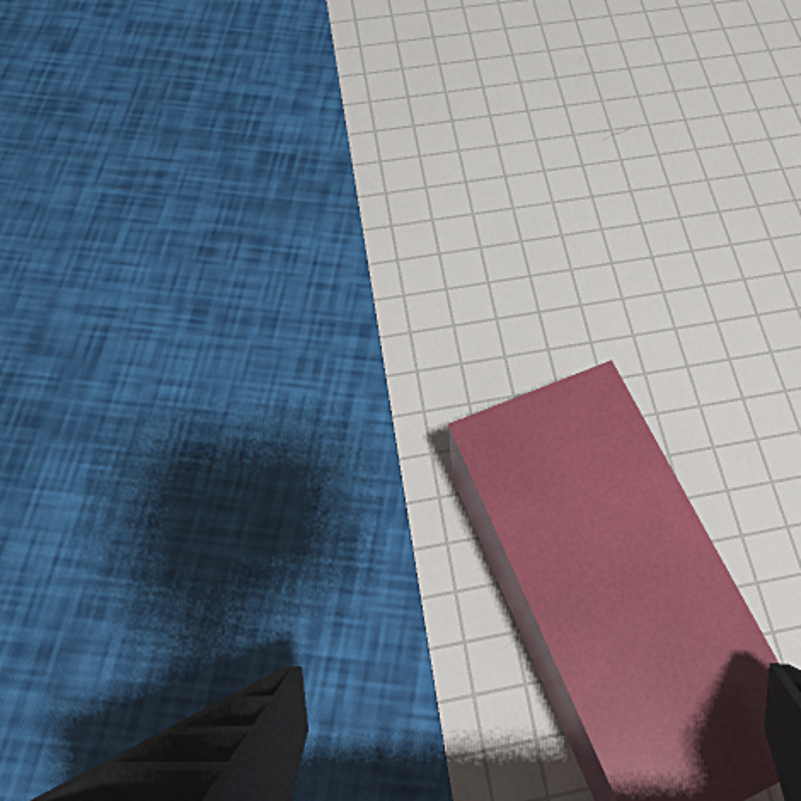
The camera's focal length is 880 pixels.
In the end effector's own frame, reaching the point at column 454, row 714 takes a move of 1.7 cm left, 2.7 cm down and 2.9 cm forward.
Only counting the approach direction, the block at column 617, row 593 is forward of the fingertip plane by 2.0 cm.
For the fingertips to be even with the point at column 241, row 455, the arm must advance 6.9 cm.
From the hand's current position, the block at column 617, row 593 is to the right.
